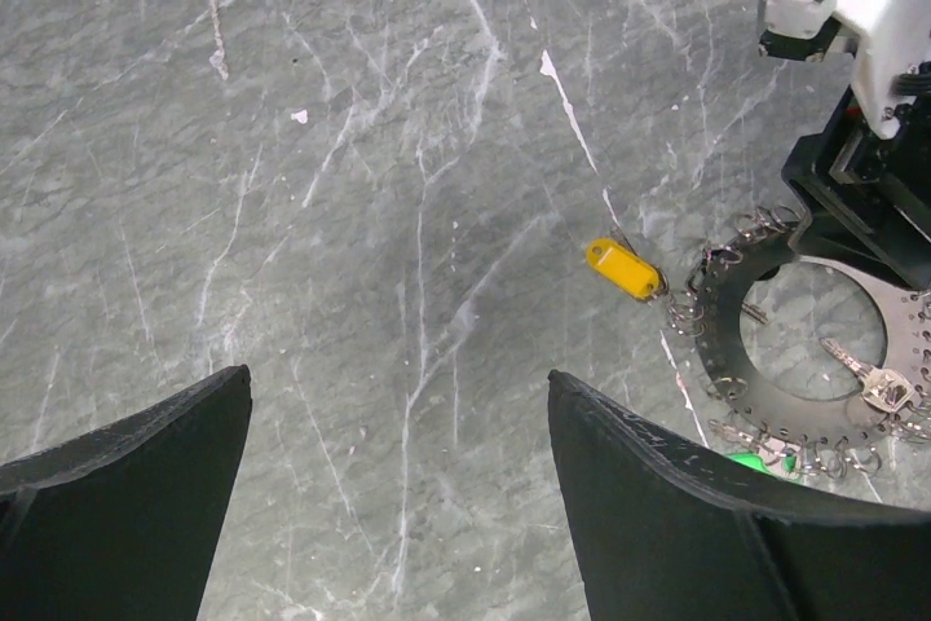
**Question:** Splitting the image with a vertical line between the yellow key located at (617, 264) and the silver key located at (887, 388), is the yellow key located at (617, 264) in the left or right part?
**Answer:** left

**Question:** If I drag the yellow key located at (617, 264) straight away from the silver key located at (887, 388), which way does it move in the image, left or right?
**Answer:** left

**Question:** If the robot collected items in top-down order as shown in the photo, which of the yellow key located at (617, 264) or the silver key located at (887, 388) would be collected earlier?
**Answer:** the yellow key

